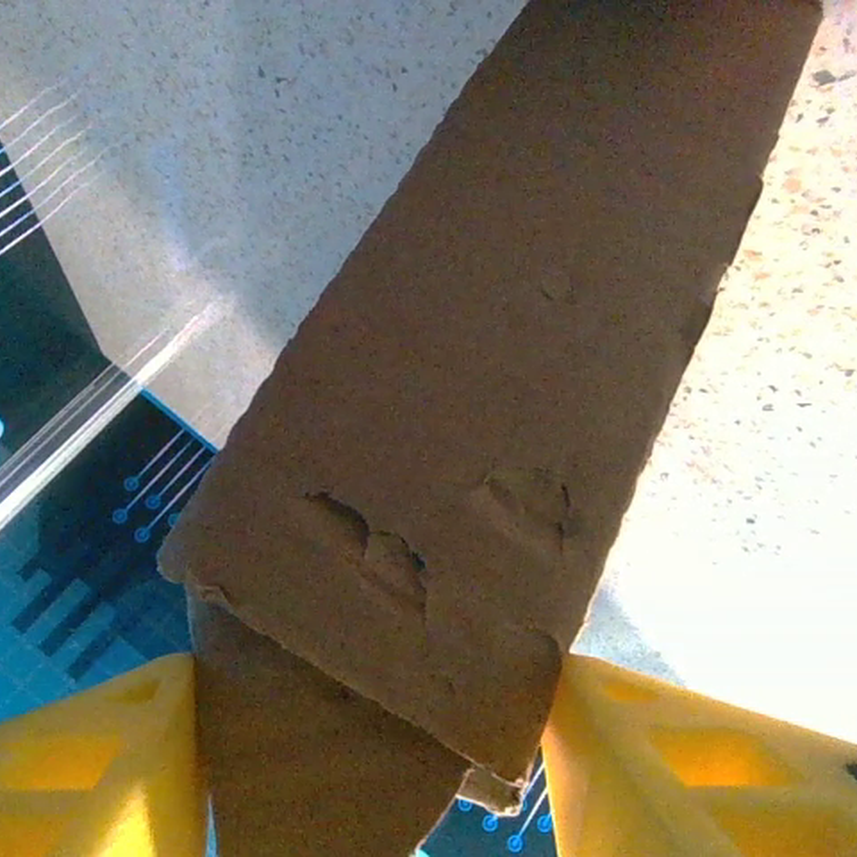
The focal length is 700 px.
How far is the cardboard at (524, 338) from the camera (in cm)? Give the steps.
Actual size ≈ 4.7 cm
Endpoints: (344, 266), (671, 397)
Apparent size = √((671 - 344)² + (397 - 266)²) = 352 px
Depth = focal length × actual size / apparent size = 700 × 4.7 / 352 = 9.3 cm
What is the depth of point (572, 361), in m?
0.093
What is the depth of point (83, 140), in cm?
41.6
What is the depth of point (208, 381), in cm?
63.8
